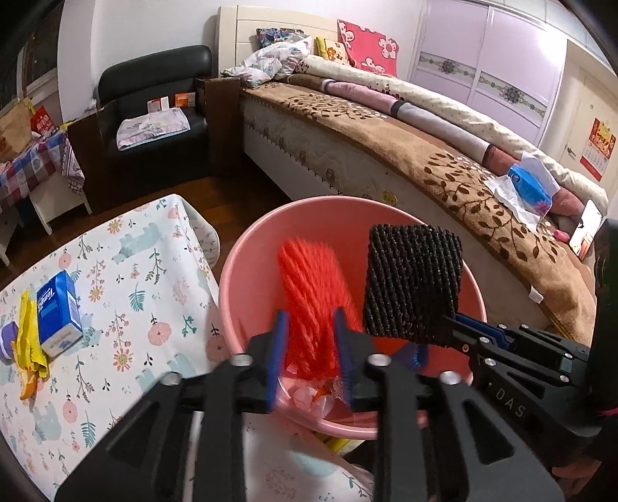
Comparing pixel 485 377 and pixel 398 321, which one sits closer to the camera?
pixel 485 377

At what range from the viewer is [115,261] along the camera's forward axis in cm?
19.3

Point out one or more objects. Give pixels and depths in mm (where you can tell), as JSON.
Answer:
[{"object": "round pink plastic basin", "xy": [247, 270], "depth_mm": 188}, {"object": "red foam mesh sleeve", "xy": [313, 293]}]

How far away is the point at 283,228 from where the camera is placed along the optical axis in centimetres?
22.4

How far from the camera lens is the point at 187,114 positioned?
0.97 meters

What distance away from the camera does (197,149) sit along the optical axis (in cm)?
100.8

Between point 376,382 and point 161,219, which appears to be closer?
point 376,382

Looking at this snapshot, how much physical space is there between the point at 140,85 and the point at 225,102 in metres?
0.69

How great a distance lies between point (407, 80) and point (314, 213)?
3.10 metres

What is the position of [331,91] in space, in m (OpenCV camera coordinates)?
(0.090, -0.691, 0.834)

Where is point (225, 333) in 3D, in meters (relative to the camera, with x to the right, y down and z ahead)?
(-0.051, 0.048, 0.133)

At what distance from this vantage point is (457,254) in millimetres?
162

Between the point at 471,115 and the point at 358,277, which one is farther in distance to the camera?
the point at 471,115

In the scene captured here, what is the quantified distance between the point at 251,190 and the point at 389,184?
31.42 inches

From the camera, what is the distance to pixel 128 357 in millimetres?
136

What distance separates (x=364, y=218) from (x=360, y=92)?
75.7 centimetres

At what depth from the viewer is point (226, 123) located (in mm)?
1024

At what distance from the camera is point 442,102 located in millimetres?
569
